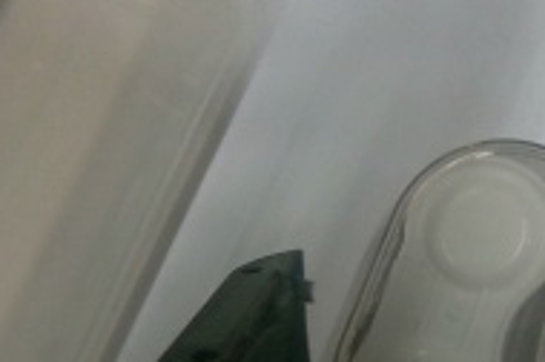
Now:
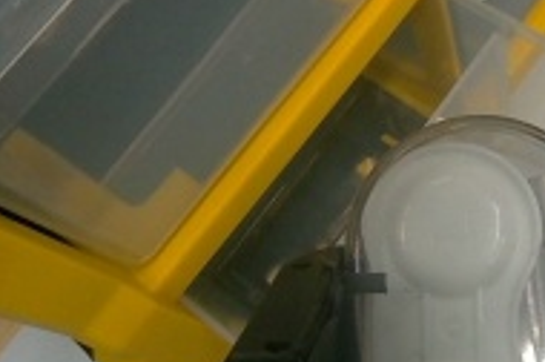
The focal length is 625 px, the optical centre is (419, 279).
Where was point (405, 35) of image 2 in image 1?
out of view
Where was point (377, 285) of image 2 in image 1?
moved
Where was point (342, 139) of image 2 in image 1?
out of view
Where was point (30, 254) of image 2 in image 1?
out of view
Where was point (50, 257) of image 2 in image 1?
out of view
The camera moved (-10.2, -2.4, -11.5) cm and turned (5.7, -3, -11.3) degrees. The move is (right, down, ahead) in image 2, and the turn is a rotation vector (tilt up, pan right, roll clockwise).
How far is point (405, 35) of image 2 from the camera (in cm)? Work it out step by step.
Match in image 1: out of view, so can't triangulate
Estimated depth ~ 23.0 cm
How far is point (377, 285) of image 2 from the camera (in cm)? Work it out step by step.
Match in image 1: it moved, so can't triangulate
Estimated depth ~ 8.7 cm
